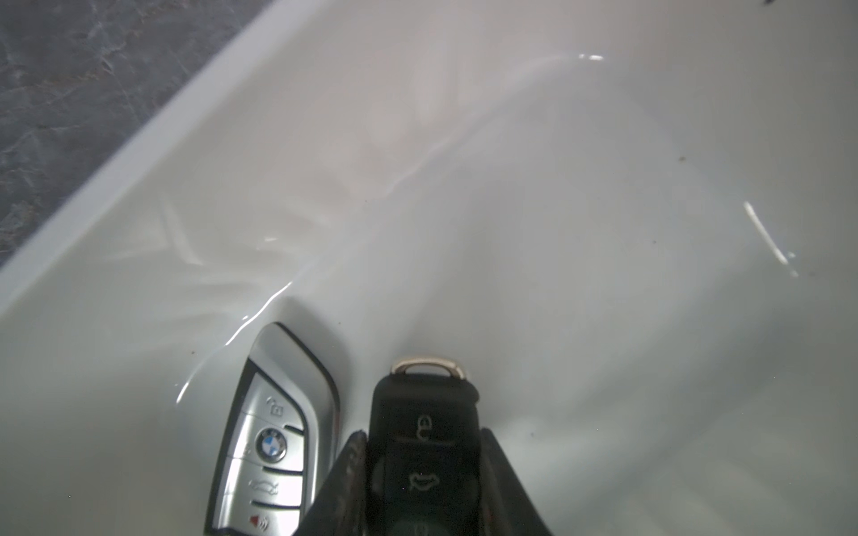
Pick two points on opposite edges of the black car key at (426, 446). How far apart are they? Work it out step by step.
Physical span ≈ 3.1 cm
Endpoints: (367, 446), (480, 446)
Span in pixels = 480 - 367 = 113 px
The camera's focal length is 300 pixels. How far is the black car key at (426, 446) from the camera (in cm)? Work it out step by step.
Distance from the camera = focal length · physical span / span in pixels = 300 · 3.1 / 113 = 8.2 cm
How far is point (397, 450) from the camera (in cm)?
8.1
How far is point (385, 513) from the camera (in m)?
0.08
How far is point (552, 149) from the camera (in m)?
0.11
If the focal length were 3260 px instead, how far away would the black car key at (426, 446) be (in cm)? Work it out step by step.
Distance from the camera = focal length · physical span / span in pixels = 3260 · 3.1 / 113 = 89.4 cm
